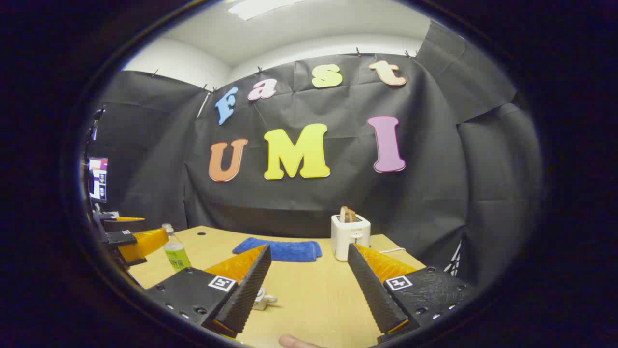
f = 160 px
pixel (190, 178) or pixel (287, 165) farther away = pixel (190, 178)
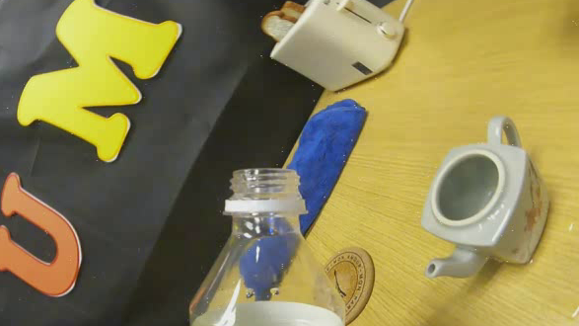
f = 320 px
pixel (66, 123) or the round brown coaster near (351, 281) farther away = pixel (66, 123)
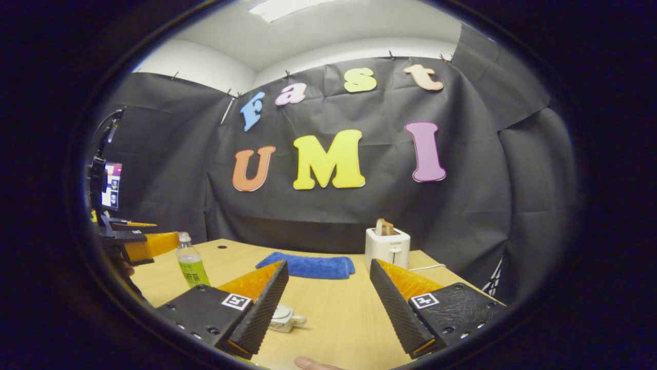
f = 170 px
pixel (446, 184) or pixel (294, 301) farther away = pixel (446, 184)
